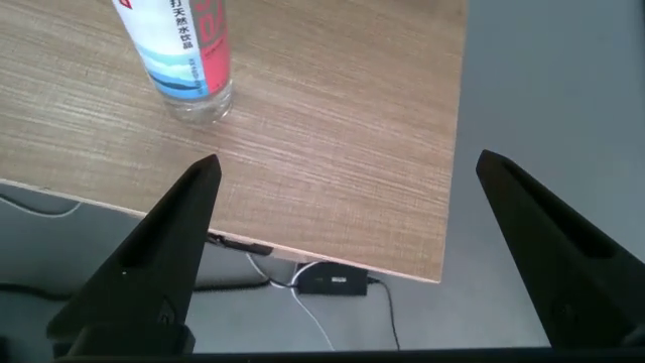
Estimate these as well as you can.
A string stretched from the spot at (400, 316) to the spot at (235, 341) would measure 49.4 centimeters.
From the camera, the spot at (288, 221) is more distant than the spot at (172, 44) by 9.6 centimeters.
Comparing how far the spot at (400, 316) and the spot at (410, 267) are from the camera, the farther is the spot at (400, 316).
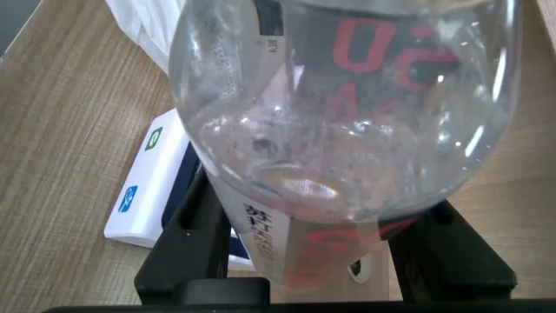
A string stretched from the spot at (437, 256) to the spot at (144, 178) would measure 16.8 centimeters.
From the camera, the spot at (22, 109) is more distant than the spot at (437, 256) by 11.1 centimeters.
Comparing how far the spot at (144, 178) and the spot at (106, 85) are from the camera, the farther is the spot at (106, 85).
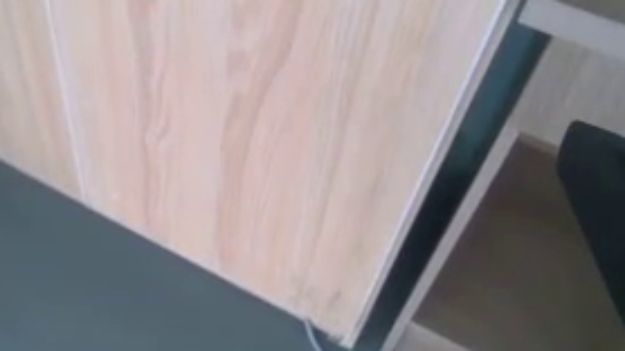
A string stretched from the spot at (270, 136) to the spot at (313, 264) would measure 21.7 centimeters.
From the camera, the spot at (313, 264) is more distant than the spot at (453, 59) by 29.8 centimeters.
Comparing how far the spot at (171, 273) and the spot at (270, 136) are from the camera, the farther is the spot at (171, 273).
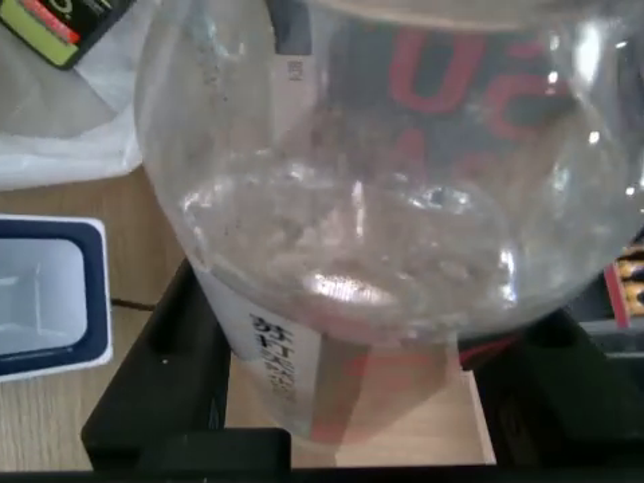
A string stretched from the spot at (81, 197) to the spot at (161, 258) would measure 8.6 centimeters.
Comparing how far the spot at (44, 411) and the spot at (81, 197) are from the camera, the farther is the spot at (81, 197).
